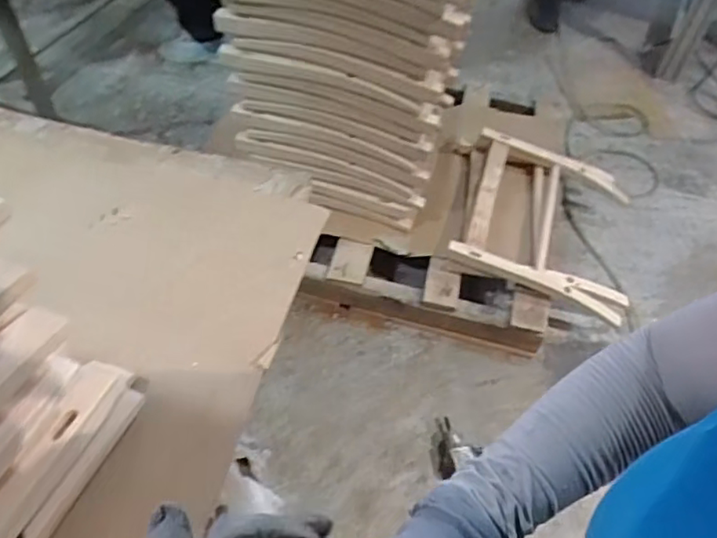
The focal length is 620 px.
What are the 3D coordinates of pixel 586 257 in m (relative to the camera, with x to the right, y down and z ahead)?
(0.670, -0.033, 1.812)

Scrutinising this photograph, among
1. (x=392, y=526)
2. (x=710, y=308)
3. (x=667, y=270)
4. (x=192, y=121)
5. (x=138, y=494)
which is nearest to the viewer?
(x=710, y=308)

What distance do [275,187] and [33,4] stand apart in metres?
2.003

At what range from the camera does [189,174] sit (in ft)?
2.748

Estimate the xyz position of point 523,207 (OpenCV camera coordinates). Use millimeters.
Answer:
(463, -173, 1729)

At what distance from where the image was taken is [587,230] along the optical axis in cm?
189.3

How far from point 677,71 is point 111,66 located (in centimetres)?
208.4

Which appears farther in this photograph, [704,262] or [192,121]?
[192,121]

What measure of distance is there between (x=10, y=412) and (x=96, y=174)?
47.2cm

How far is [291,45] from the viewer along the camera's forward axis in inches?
51.84

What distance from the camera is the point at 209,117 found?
203.1 centimetres

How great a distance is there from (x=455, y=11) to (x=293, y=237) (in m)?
0.726

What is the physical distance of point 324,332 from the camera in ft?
5.186

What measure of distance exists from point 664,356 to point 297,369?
1.148m

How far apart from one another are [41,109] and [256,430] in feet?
4.001

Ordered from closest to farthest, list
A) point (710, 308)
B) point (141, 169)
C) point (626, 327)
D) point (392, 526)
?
point (710, 308) → point (141, 169) → point (392, 526) → point (626, 327)

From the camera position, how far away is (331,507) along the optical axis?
1259 mm

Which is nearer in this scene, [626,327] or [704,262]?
[626,327]

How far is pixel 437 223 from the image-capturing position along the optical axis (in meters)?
1.615

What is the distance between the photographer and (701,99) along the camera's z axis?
90.96 inches

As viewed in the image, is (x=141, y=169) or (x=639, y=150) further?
(x=639, y=150)

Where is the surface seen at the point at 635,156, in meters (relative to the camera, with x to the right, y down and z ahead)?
(0.937, -0.381, 2.089)

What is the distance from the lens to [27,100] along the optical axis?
5.907 ft
